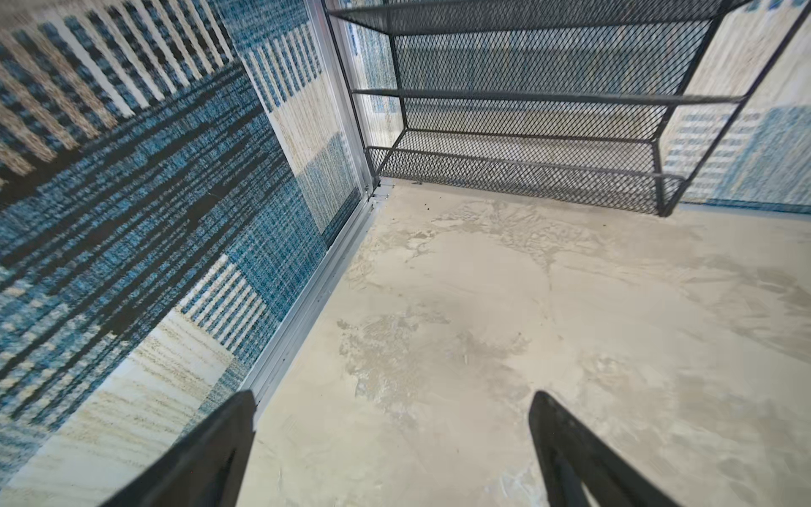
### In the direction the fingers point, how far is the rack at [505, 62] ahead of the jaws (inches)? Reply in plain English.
About 13.6 in.

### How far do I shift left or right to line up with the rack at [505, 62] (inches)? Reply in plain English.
I'd say 5.9 in to the right.

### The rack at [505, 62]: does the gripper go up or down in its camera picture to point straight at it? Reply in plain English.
The answer is up.

